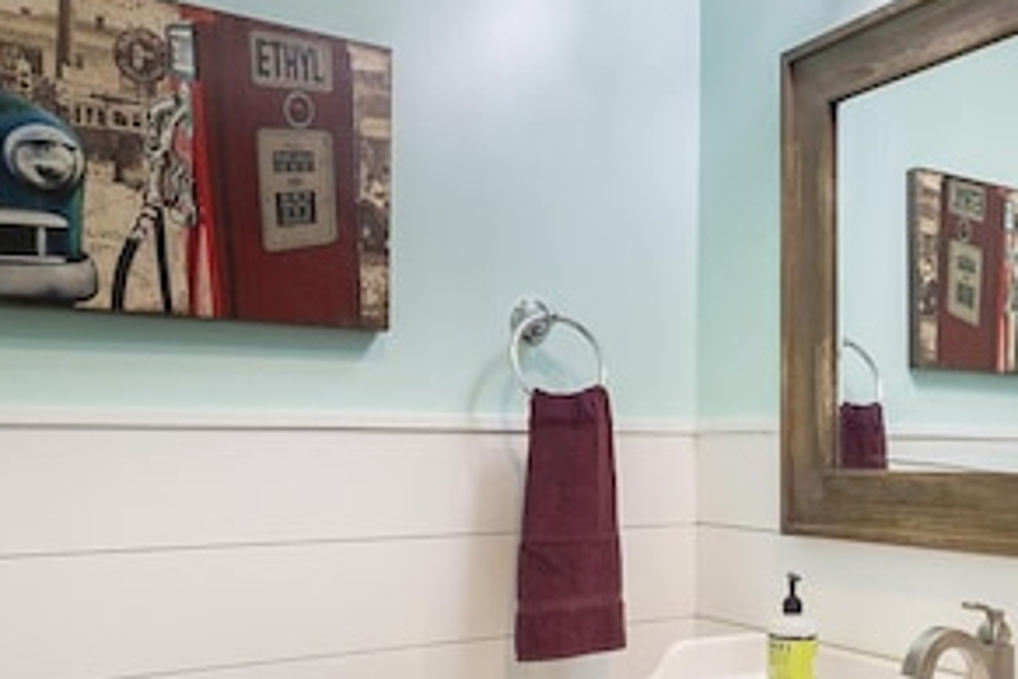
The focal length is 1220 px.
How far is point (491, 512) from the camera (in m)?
1.736
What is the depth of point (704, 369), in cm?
193.0
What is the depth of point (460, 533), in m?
1.708
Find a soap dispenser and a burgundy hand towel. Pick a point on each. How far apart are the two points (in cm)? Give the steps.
Soap dispenser: at (792, 656), depth ≈ 155.3 cm
Burgundy hand towel: at (568, 530), depth ≈ 169.2 cm
Gap across the image ≈ 33.4 cm
Depth gap = 169.2 - 155.3 = 13.9 cm
Distance = √(gap across the image² + depth gap²) = √(33.4² + 13.9²) = 36.2 cm
